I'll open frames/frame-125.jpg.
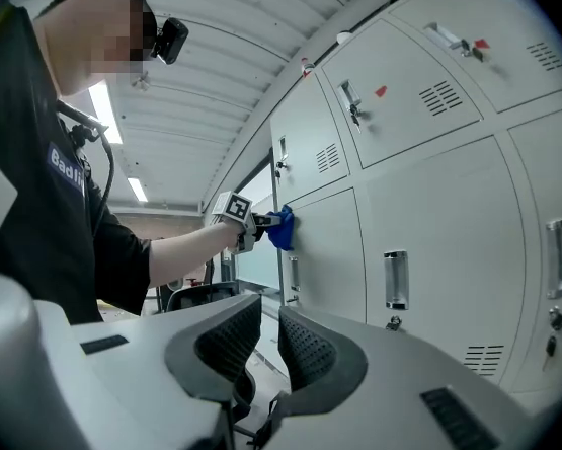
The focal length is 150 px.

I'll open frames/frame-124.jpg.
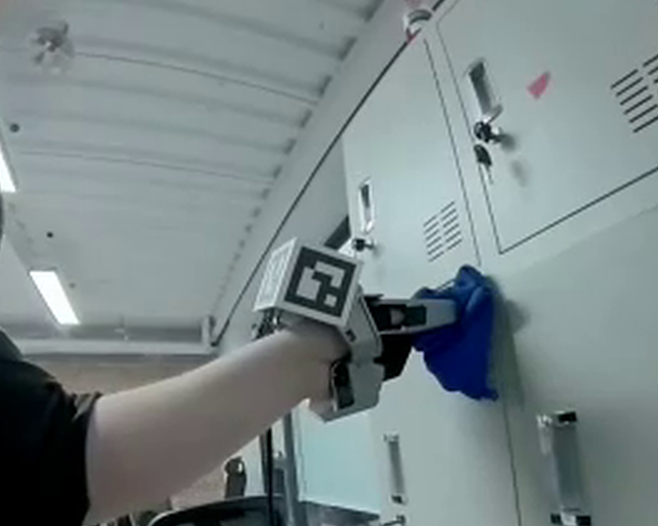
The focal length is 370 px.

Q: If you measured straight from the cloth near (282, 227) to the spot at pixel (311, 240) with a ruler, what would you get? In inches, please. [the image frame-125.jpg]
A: approx. 4.1 inches
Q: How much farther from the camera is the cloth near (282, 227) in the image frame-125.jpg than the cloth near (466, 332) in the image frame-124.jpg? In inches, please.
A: 4.0 inches
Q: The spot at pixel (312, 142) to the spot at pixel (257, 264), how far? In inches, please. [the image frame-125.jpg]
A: approx. 77.9 inches
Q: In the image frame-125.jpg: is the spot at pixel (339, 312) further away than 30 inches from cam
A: no
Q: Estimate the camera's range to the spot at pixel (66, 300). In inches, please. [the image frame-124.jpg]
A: approx. 133.0 inches
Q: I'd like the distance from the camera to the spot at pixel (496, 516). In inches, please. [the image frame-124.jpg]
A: approx. 12.3 inches
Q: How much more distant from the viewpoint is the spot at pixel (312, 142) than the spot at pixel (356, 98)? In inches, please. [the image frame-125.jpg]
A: approx. 5.2 inches
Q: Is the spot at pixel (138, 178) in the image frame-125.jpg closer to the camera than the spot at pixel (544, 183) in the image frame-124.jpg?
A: no
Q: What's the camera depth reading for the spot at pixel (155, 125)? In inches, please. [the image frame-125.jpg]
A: approx. 57.0 inches
